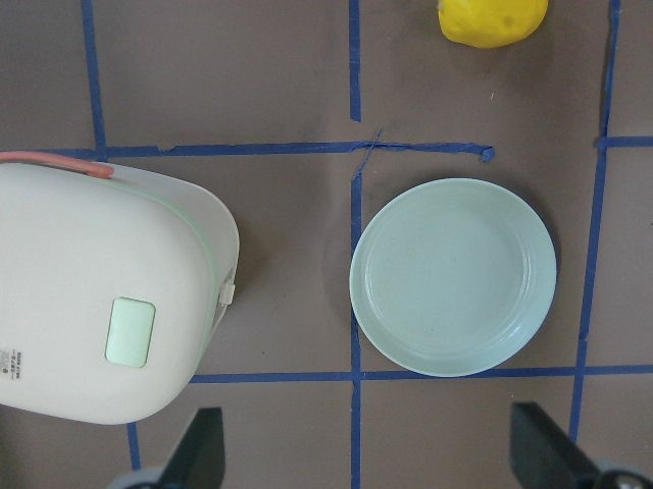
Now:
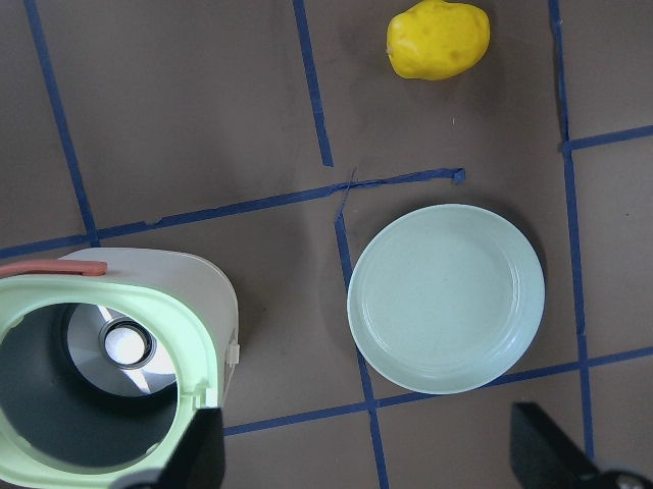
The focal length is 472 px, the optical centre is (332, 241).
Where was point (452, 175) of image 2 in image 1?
[481, 152]
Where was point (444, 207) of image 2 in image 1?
[467, 182]
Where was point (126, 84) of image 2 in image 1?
out of view
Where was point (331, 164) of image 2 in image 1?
[358, 119]
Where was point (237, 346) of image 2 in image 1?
[232, 286]
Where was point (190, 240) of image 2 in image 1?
[200, 174]
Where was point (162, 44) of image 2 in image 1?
out of view
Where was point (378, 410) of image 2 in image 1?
[362, 382]
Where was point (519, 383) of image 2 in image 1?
[511, 379]
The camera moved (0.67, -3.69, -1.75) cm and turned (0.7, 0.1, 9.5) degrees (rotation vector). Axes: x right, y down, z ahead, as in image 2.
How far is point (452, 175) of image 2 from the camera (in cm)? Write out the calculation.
Match in image 1: (481, 152)
Lens distortion: small
Corrected for the turn = (481, 152) rotated by (-0.7, -0.1, -9.5) degrees = (464, 135)
Shift in y = 135 − 175 = -40 px
Pixels from centre = 135 − 241 = -106 px
Depth = (focal length × move down − pixels from centre × move ahead) / shift = (472 × (-3.69) − (-106) × (-1.75)) / (-40) = (-1741.68 − 185.5) / (-40) = -1927.18 / (-40) = 48.2 cm
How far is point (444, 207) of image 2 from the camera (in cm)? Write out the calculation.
Match in image 1: (467, 182)
Lens distortion: small
Corrected for the turn = (467, 182) rotated by (-0.7, -0.1, -9.5) degrees = (455, 167)
Shift in y = 167 − 207 = -40 px
Pixels from centre = 167 − 241 = -74 px
Depth = (focal length × move down − pixels from centre × move ahead) / shift = (472 × (-3.69) − (-74) × (-1.75)) / (-40) = (-1741.68 − 129.5) / (-40) = -1871.18 / (-40) = 46.8 cm
